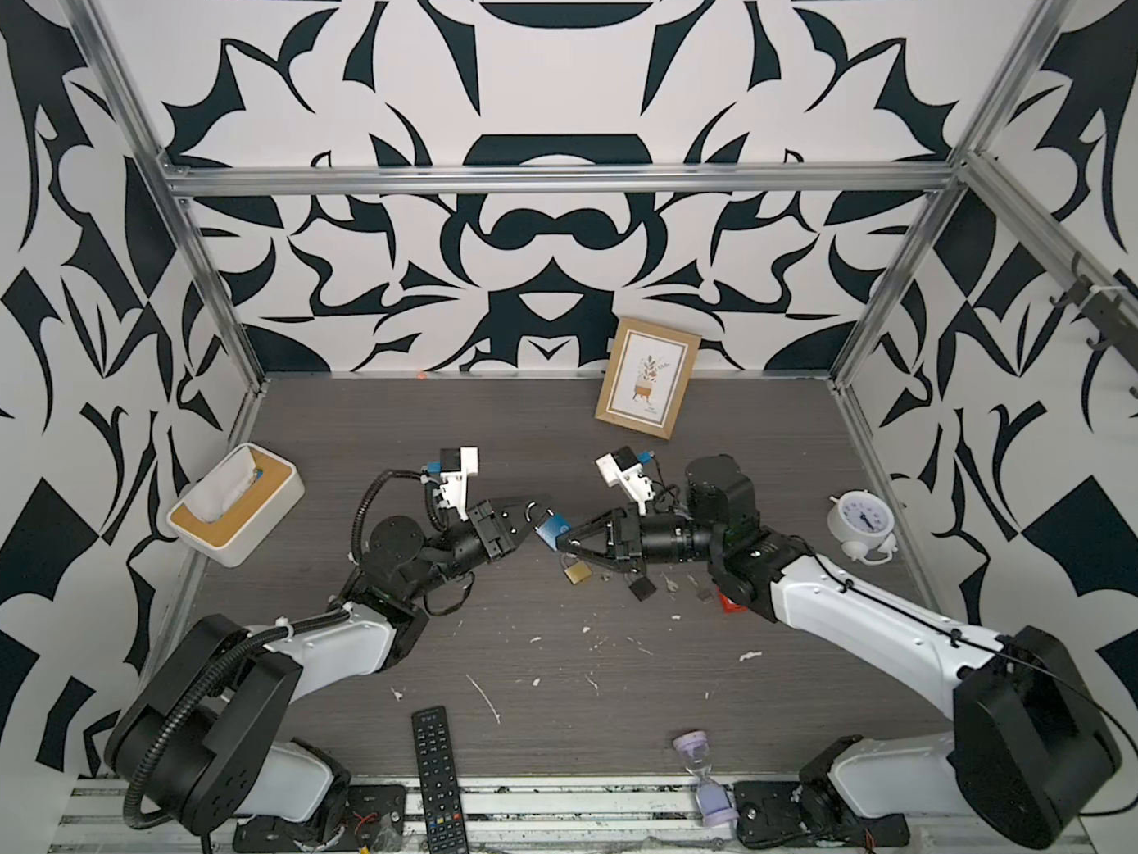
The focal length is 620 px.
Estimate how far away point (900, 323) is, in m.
1.117
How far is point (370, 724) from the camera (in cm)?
82.7
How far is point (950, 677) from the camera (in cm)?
45.8
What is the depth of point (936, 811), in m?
0.540
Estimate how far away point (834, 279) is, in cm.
113.4
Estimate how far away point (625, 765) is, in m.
0.793
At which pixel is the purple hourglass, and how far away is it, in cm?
(713, 793), 75.6 cm
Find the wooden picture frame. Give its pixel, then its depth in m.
(648, 373), 1.117 m
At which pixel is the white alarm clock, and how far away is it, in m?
(863, 523), 1.001 m
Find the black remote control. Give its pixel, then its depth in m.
(443, 811), 0.748 m
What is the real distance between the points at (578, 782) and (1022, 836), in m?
0.476
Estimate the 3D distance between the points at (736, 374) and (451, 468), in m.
0.781
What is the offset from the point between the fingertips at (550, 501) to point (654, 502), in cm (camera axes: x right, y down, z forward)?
12.3, 0.1, -1.4
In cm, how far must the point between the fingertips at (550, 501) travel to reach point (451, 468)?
12.7
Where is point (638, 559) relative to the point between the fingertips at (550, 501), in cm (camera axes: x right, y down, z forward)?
9.3, 5.7, -7.6
